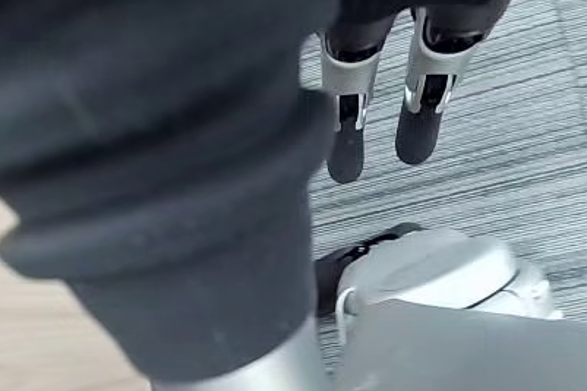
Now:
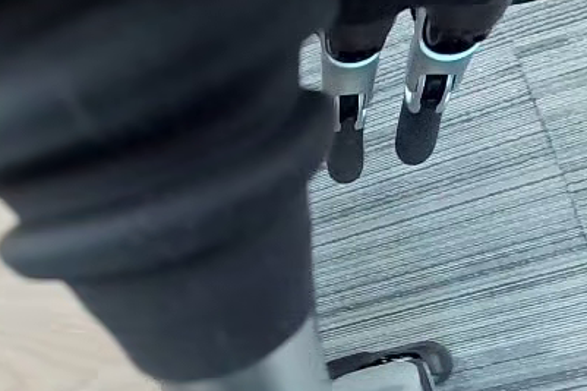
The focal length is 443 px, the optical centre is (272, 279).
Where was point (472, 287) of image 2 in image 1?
[465, 185]
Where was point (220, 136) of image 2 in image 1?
on the gripper
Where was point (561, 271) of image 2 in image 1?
[560, 170]
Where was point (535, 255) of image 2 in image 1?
[535, 153]
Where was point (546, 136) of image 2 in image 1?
[560, 27]
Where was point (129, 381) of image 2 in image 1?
hidden
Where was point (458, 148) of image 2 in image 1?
hidden
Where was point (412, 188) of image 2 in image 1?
hidden
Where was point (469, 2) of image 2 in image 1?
on the gripper
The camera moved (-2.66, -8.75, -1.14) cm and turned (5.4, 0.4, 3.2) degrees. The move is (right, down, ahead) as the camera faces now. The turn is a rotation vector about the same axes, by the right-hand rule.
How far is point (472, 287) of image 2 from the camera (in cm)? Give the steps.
In image 1: (465, 185)
Lens distortion: small
Without the rotation = (465, 185) rotated by (-5.4, -0.4, -3.2) degrees = (454, 218)
Shift in y = 218 - 287 = -69 px
Pixels from centre = 218 - 279 = -61 px
Depth = (focal length · move down - pixels from centre · move ahead) / shift = (443 · (-8.75) - (-61) · (-1.14)) / (-69) = (-3876.25 - 69.54) / (-69) = -3945.79 / (-69) = 57.2 cm
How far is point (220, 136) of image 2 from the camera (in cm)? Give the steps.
In image 1: it moves with the camera, so can't triangulate
Depth ≈ 4.7 cm
